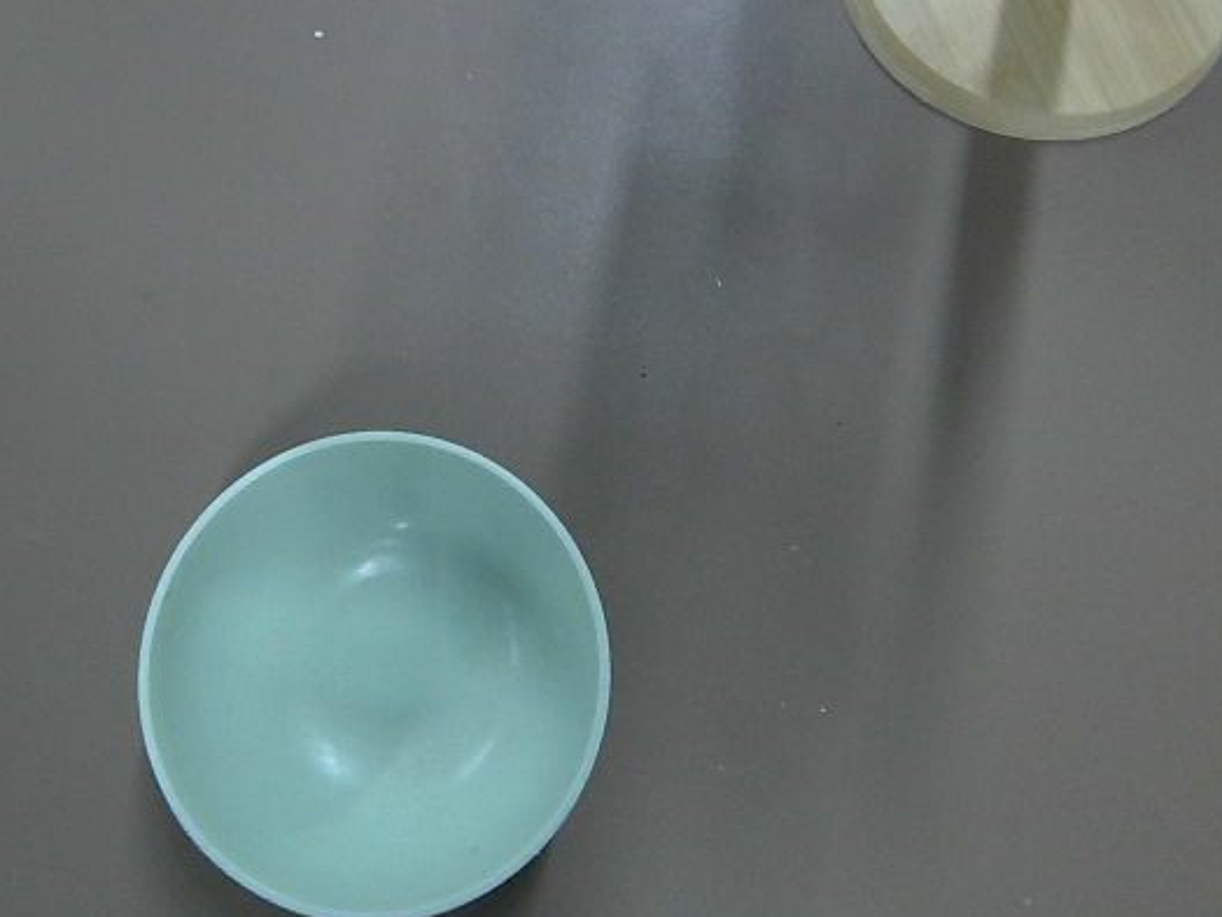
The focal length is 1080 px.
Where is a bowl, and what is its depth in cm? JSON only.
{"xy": [376, 638], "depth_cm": 36.0}
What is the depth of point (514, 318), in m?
0.391
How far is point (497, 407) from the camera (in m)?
0.383
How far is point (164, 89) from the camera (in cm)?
41.8
